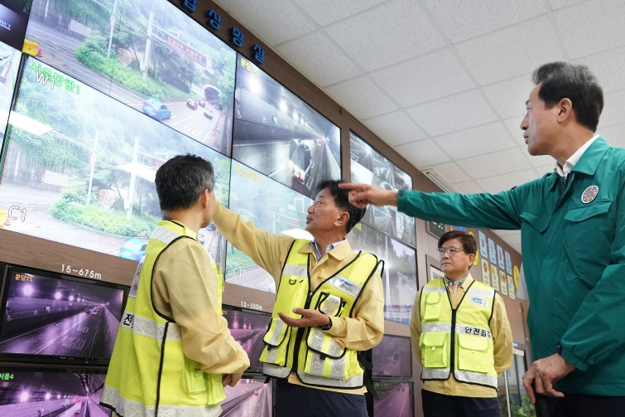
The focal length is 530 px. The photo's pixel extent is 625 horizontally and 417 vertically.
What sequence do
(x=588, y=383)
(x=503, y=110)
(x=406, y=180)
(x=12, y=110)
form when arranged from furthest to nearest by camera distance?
(x=406, y=180) > (x=503, y=110) > (x=12, y=110) > (x=588, y=383)

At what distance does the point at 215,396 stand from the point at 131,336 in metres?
0.32

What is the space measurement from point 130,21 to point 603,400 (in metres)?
2.68

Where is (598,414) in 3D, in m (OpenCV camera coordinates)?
(0.65, 0.47, 1.22)

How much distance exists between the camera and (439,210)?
70.6 inches

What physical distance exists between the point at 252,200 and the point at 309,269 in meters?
1.26

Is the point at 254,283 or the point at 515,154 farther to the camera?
the point at 515,154

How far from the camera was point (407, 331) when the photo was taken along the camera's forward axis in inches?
198

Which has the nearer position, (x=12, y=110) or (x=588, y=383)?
(x=588, y=383)

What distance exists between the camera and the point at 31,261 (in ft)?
6.89

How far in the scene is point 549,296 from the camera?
1381 mm

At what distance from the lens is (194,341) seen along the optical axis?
1.54 meters

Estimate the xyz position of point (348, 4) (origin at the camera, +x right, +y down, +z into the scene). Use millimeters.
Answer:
(244, -1365, 3498)

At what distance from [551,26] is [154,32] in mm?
2742

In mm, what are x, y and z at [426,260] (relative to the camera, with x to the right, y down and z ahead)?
(1238, 563, 5764)

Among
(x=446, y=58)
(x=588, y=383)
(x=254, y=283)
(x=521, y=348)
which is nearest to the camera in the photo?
(x=588, y=383)

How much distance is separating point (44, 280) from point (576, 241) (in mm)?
1925

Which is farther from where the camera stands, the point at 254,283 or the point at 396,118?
the point at 396,118

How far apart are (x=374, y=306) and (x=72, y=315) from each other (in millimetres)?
1246

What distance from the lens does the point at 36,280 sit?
210 centimetres

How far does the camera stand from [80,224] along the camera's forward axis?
2334mm

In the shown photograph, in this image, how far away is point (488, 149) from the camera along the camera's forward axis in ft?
18.9

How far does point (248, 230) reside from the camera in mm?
2367
